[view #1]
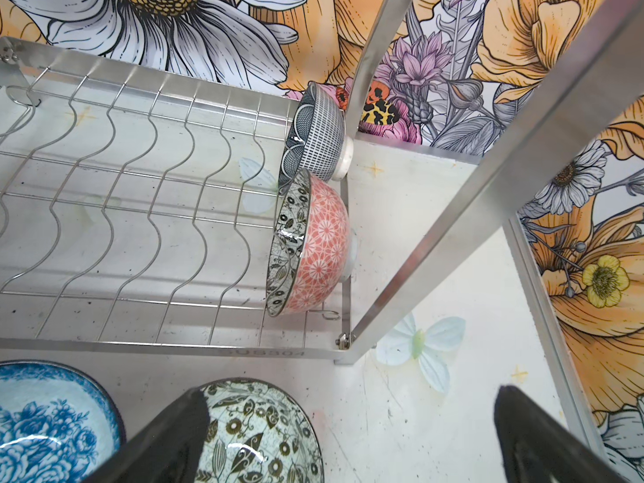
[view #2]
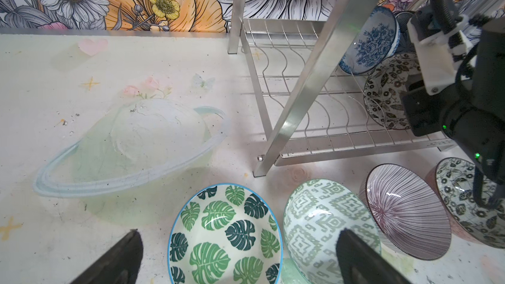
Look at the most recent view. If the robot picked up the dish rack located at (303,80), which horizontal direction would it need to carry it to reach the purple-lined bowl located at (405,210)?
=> right
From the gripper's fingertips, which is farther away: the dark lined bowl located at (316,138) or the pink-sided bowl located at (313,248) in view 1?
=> the dark lined bowl
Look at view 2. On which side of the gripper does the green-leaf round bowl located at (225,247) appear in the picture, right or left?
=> left
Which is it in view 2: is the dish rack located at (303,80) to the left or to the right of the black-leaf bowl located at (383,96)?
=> left
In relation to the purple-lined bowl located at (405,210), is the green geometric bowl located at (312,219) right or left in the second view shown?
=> left
